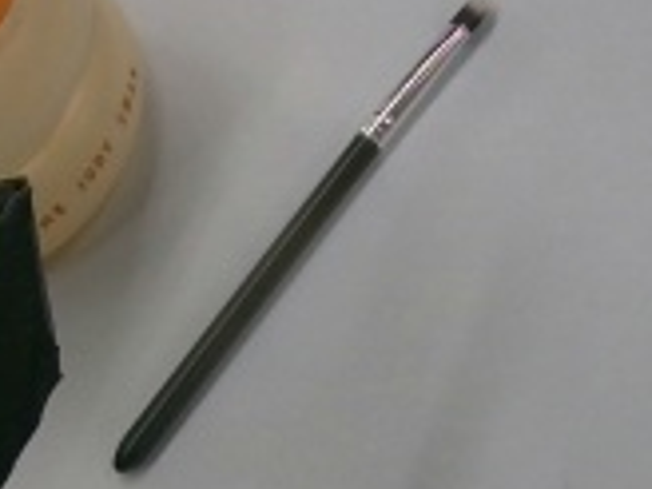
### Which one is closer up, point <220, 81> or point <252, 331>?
Point <252, 331>.

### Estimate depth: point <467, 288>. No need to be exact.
21 centimetres.

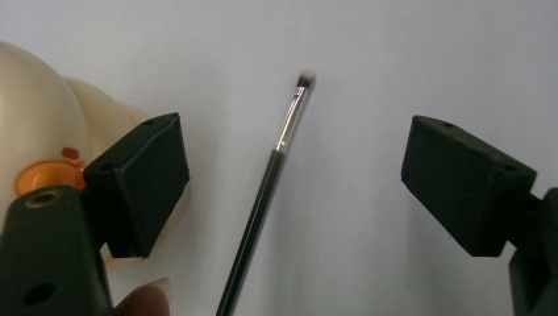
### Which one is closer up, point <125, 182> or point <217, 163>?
Point <125, 182>.

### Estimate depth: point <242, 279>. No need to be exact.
16 centimetres.

